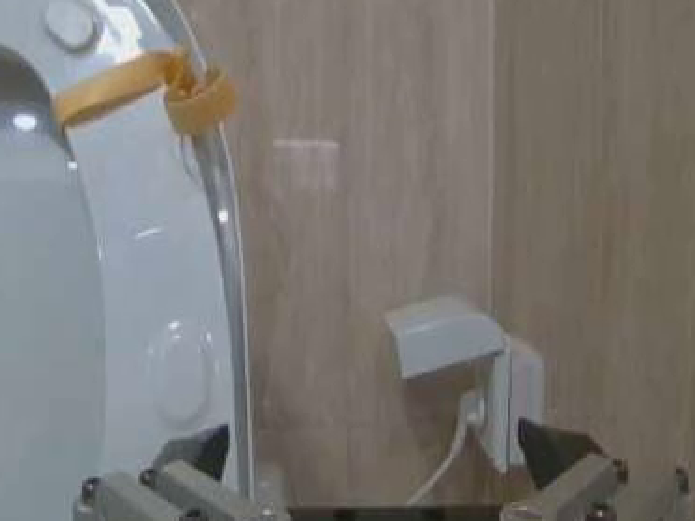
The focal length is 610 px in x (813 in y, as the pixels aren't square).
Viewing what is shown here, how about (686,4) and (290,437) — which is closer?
(686,4)

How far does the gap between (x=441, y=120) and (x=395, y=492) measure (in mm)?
365

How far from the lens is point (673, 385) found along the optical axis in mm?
426

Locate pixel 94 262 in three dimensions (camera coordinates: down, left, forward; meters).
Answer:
(0.001, 0.183, 0.439)

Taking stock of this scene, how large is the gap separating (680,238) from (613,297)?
0.298ft

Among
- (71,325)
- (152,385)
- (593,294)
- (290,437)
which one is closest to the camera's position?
(152,385)

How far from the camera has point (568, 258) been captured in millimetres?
578

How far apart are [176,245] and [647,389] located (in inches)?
13.93

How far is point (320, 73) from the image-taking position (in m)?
0.772

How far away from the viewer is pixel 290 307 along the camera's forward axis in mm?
757

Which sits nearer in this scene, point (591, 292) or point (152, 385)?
point (152, 385)

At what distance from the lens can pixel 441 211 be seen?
0.788 meters

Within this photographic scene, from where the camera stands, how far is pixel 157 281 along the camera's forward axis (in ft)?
1.271

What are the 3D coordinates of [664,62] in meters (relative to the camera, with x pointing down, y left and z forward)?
(-0.108, -0.230, 0.434)

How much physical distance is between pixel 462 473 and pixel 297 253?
29.5cm

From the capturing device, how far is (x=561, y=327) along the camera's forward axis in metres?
0.597

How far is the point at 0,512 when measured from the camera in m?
0.417

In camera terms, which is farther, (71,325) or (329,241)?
(329,241)

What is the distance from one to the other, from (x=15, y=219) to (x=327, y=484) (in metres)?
0.453

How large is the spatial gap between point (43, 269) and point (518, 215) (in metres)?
0.496

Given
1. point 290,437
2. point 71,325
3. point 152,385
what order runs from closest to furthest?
point 152,385 → point 71,325 → point 290,437

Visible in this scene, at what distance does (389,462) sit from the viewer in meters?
0.768

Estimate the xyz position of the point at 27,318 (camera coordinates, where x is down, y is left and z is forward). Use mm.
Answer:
(31, 230, 434)
